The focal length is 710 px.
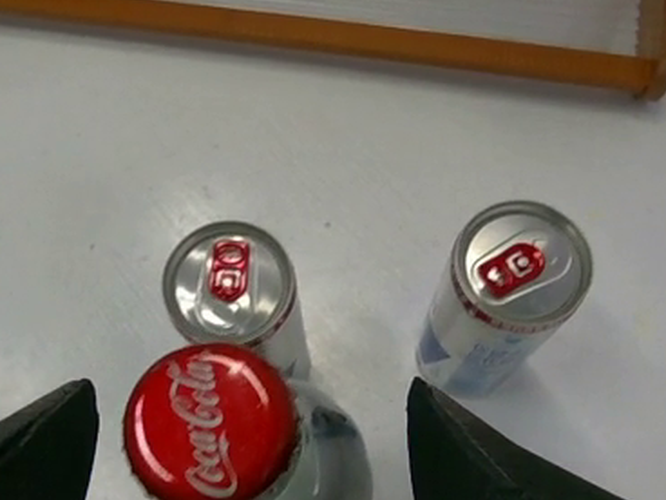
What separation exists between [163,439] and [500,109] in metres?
0.393

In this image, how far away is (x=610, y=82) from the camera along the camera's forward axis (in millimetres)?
438

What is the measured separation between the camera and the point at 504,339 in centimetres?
28.3

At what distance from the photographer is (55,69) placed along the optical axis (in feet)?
1.544

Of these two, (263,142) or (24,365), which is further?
(263,142)

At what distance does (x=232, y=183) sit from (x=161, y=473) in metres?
0.346

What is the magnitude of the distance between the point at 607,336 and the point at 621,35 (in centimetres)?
19.9

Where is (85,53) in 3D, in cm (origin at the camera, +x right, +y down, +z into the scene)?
(-16.6, -13.1, 47.5)

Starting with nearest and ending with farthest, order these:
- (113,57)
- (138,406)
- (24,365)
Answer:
1. (138,406)
2. (24,365)
3. (113,57)

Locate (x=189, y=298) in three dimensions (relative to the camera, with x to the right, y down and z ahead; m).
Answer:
(-0.056, 0.019, 0.271)

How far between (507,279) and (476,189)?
0.170 metres

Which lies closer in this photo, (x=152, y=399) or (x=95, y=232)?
(x=152, y=399)

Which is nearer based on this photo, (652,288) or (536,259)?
(536,259)

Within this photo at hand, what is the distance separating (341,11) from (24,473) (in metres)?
0.431

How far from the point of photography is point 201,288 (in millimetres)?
271

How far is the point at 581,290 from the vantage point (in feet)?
0.885

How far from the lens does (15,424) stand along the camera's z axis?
4.38 inches

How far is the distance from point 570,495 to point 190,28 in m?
0.423

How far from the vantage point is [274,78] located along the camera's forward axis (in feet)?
1.529

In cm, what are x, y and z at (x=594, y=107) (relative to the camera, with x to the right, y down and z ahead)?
(15.9, -8.6, 45.6)

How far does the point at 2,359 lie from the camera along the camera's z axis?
394 millimetres

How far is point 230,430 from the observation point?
0.103m

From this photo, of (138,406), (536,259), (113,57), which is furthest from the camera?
(113,57)
